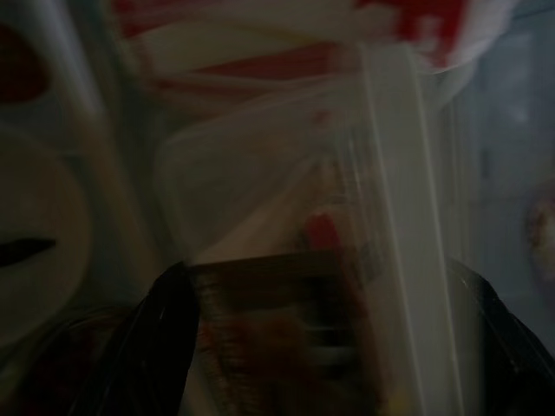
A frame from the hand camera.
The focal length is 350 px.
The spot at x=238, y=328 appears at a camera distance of 2.9 inches.
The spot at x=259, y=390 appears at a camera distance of 2.9 inches.
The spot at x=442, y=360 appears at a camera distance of 2.7 inches.
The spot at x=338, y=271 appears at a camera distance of 2.6 inches.
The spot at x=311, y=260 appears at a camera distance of 2.6 inches.
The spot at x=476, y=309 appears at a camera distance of 2.8 inches.
